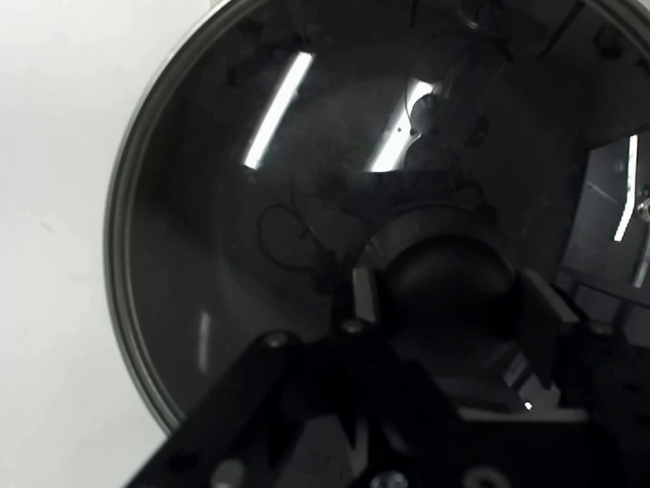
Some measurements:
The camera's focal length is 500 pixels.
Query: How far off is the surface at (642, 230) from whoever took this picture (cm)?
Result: About 20.7 centimetres.
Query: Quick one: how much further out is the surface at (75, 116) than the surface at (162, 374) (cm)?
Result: About 10.1 centimetres.
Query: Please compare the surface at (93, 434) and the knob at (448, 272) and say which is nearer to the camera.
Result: The knob at (448, 272).
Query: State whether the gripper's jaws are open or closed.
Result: The gripper's jaws are open.
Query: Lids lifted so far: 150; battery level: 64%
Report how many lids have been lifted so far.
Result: 150 lids
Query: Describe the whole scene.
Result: A large, round, shiny lid with a rim around its edge rests on a pale surface. The dark jaws of a gripper are spread around the knob in its middle. Bright strip lights are reflected in the glossy lid.
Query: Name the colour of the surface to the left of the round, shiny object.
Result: It is white.
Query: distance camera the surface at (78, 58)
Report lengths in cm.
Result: About 31.3 centimetres.
